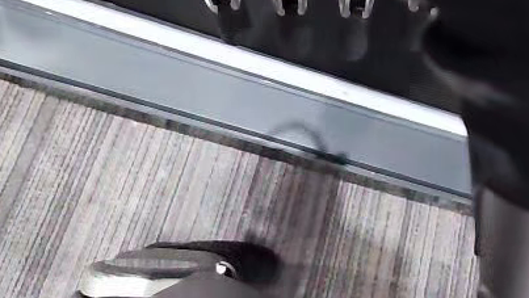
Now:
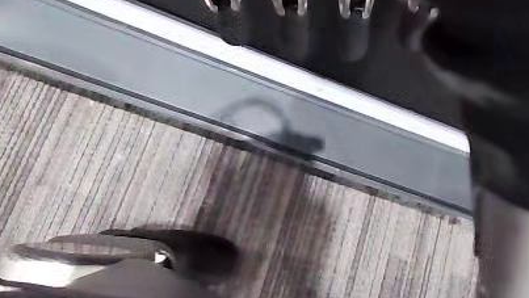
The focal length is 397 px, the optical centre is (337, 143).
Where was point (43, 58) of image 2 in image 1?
[92, 83]
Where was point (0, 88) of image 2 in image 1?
[53, 115]
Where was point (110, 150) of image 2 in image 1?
[154, 166]
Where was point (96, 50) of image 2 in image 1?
[138, 71]
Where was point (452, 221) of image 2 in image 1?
hidden
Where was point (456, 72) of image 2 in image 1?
on the gripper
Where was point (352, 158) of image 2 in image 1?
[386, 160]
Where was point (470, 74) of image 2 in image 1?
on the gripper
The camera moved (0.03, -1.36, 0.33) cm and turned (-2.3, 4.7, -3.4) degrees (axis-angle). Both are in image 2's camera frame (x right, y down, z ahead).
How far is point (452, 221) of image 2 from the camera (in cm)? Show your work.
In image 1: hidden, so can't triangulate
Depth ≈ 59.2 cm
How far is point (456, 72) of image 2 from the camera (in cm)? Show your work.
In image 1: it moves with the camera, so can't triangulate
Depth ≈ 7.1 cm
